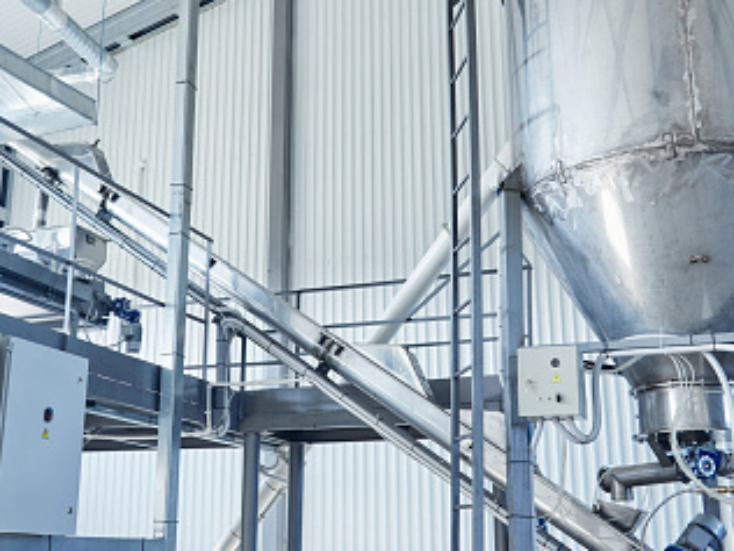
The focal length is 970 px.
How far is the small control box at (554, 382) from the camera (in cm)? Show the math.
Endpoints: (550, 345), (550, 419)
Real size ≈ 33.8 cm
Size in pixels = 419 - 345 = 74 px
Distance from the camera = focal length · real size / size in pixels = 970 · 33.8 / 74 = 443.1 cm
